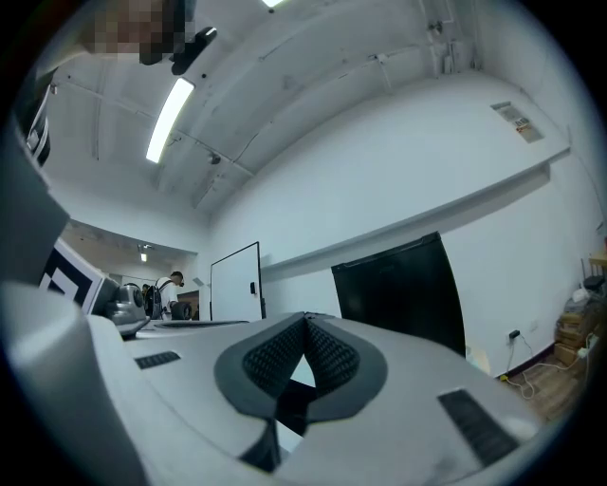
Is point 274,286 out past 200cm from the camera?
no
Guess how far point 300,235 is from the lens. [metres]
approximately 1.317m
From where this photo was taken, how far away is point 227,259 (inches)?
approximately 66.3in
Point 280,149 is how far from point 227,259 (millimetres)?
approximately 1692mm
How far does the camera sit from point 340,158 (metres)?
approximately 1.253m
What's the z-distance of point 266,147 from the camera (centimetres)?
approximately 178.2cm
